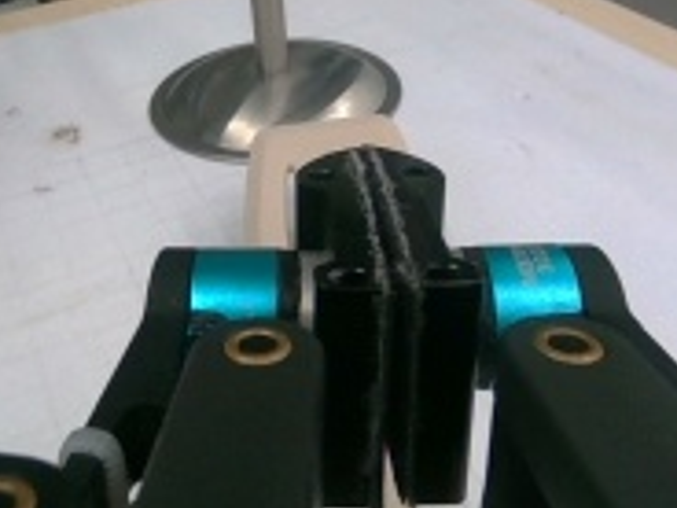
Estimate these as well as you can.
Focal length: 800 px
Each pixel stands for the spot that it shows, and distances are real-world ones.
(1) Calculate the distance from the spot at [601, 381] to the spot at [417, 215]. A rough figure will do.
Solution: 0.03 m
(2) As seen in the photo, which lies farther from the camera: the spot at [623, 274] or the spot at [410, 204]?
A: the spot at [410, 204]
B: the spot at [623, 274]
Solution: B: the spot at [623, 274]
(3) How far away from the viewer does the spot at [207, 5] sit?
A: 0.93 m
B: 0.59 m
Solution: B: 0.59 m
